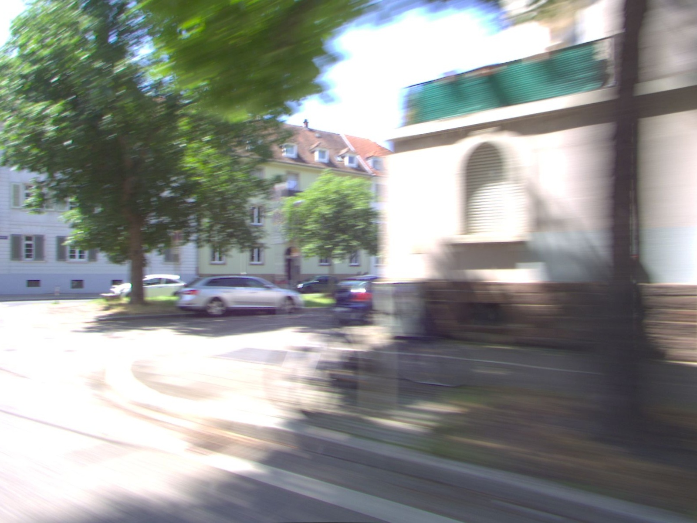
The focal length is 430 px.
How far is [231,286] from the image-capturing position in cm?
1519

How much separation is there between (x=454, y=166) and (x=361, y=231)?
47.3 feet

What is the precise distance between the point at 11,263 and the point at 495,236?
31583 millimetres

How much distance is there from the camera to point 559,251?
7.54m

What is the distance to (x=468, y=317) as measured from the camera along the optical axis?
8298 mm

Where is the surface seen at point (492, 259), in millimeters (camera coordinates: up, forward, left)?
(23, 8088, -2657)

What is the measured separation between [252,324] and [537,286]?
26.4 ft

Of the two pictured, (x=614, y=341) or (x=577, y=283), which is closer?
(x=614, y=341)

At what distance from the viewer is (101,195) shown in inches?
551

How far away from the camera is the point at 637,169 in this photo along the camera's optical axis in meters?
3.24

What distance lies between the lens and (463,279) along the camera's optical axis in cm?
833

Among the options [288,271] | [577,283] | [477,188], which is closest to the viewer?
[577,283]

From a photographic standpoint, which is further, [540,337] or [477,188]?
[477,188]

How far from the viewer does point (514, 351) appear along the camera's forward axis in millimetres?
7401

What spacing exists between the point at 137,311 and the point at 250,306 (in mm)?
4271

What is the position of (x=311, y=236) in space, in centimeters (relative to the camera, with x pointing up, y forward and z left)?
(130, 2340, 204)

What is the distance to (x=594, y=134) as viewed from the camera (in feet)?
11.2

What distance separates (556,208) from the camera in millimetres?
7571

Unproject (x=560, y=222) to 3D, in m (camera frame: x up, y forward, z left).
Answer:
(0.63, 7.55, -3.61)

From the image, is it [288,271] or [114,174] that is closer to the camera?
[114,174]

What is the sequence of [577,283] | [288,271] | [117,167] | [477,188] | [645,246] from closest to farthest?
[645,246], [577,283], [477,188], [117,167], [288,271]

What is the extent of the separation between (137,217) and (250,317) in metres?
6.70

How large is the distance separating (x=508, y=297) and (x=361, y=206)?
597 inches
